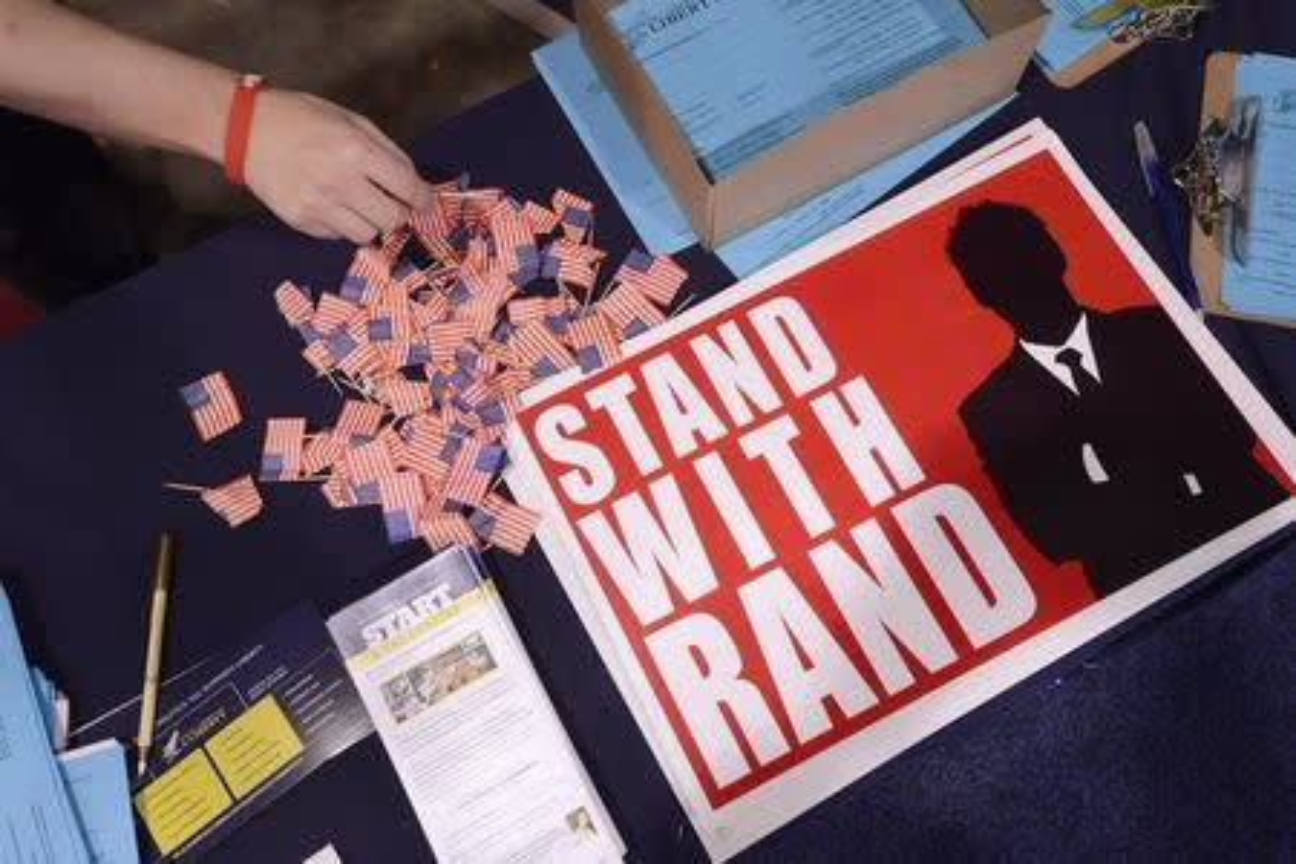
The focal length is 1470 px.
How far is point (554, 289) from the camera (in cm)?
91.3
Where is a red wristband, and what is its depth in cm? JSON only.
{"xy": [240, 128], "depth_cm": 87.2}
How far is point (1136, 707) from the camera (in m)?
1.187
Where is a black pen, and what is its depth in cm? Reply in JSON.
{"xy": [1164, 214], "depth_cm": 90.4}
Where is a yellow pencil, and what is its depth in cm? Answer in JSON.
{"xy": [154, 652], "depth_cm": 84.5}
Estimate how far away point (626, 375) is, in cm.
88.9
